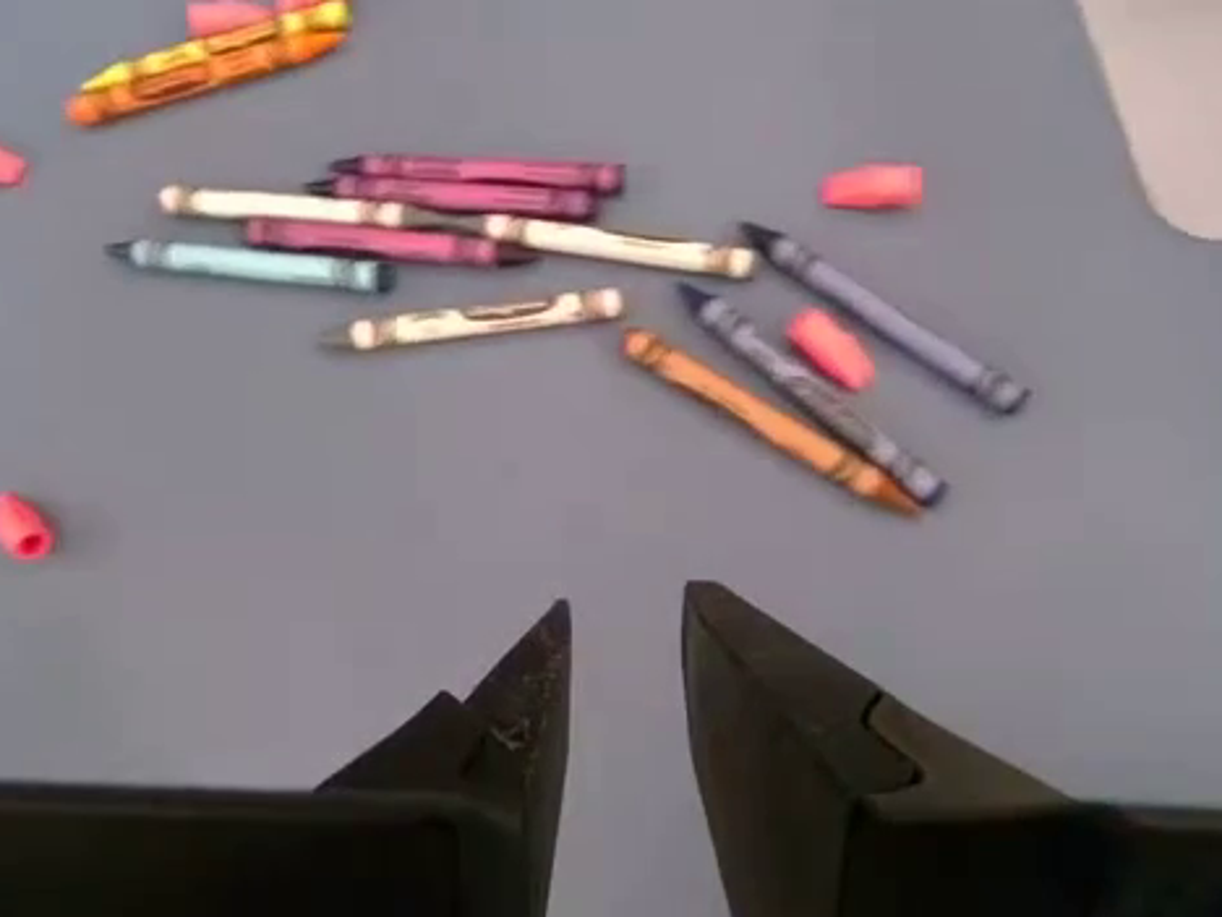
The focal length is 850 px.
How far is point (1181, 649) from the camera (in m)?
0.210
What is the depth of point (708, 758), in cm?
9.0
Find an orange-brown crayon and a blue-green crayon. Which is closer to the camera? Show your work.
Orange-brown crayon: at (795, 440), depth ~ 22.6 cm
Blue-green crayon: at (359, 275), depth ~ 25.0 cm
Compare the depths: 22.6 < 25.0
Answer: orange-brown crayon
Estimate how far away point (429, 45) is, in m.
0.279
